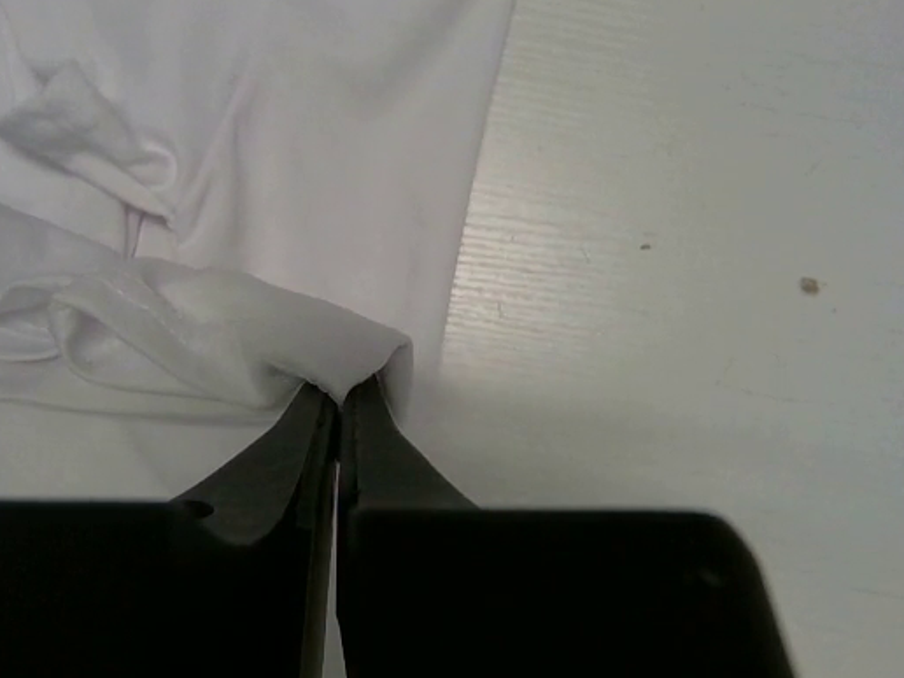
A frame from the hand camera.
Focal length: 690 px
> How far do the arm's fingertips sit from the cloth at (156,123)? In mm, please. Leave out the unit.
128
